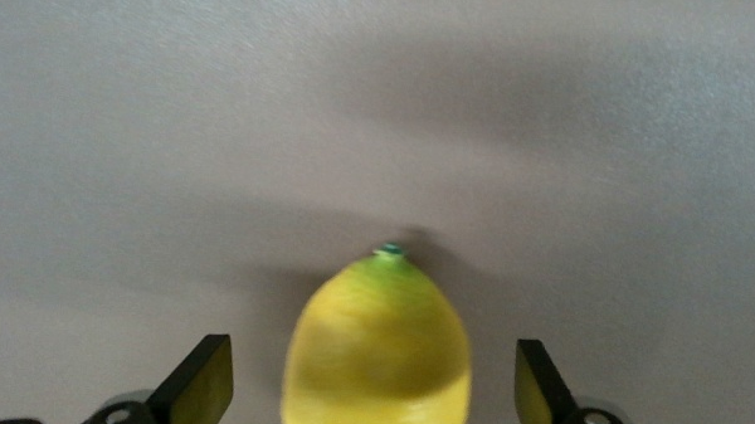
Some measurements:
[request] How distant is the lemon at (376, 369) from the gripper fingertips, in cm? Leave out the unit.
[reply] 2.5
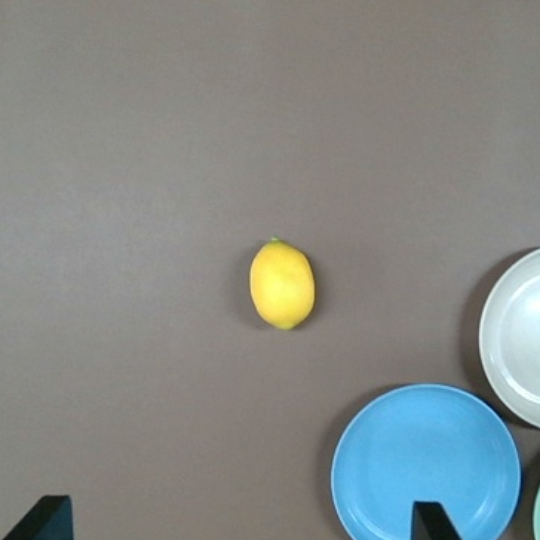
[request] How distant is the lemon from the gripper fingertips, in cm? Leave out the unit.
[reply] 40.0
